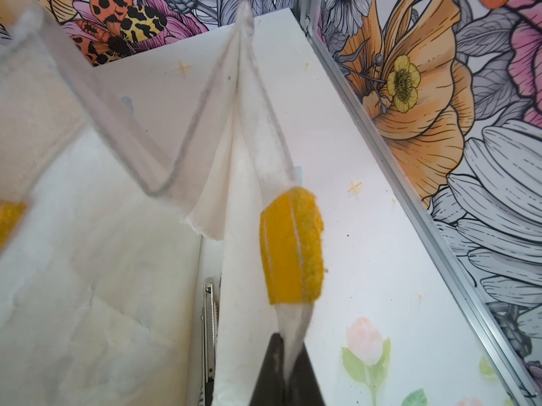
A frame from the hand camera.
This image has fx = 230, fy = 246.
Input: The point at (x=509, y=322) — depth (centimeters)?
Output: Somewhere near 28.0 cm.
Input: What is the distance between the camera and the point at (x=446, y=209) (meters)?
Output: Close to 0.314 m.
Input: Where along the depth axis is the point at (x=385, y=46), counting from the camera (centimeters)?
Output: That's 32.9 cm.
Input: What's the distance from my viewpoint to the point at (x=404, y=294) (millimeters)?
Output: Maybe 269 mm.
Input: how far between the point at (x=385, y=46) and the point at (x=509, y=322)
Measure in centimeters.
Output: Looks like 39.6 cm.
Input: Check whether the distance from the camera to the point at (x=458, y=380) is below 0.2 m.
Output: no
